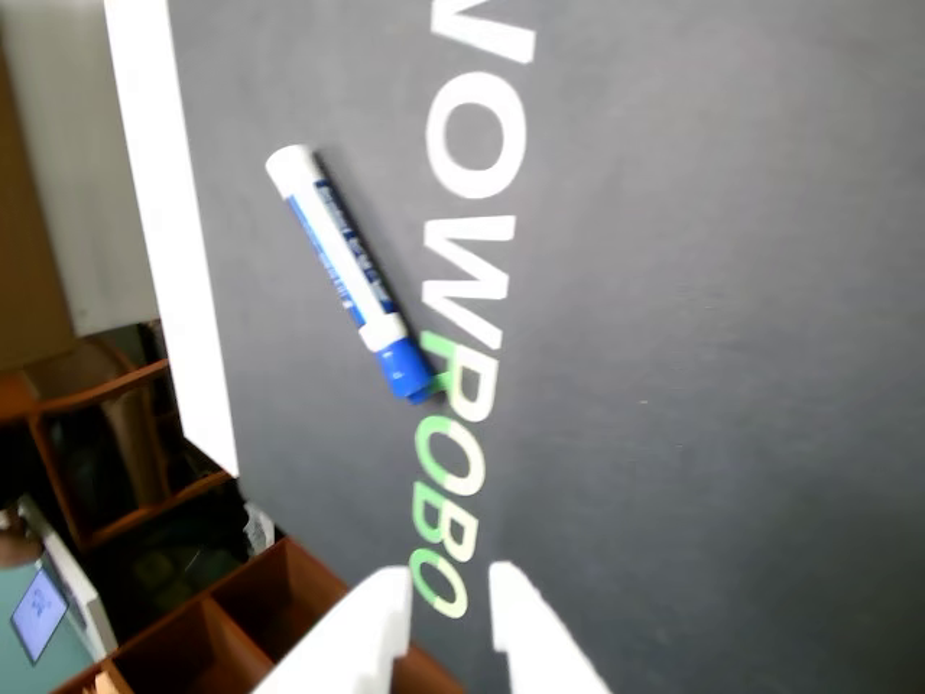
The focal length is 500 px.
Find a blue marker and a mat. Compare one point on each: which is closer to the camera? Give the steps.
Blue marker: pixel (350, 273), depth: about 20.8 cm
Mat: pixel (694, 363), depth: about 14.8 cm
Comparison: 14.8 < 20.8
Answer: mat
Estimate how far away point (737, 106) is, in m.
0.12
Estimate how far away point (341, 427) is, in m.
0.28
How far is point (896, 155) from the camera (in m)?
0.11
